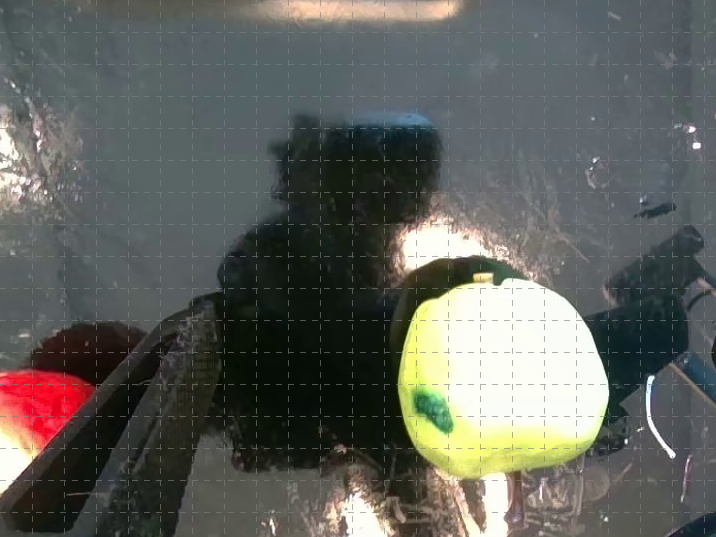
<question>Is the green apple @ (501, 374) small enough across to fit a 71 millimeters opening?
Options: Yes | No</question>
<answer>Yes</answer>
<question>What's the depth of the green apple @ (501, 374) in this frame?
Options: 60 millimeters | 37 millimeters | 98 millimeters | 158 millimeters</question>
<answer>98 millimeters</answer>
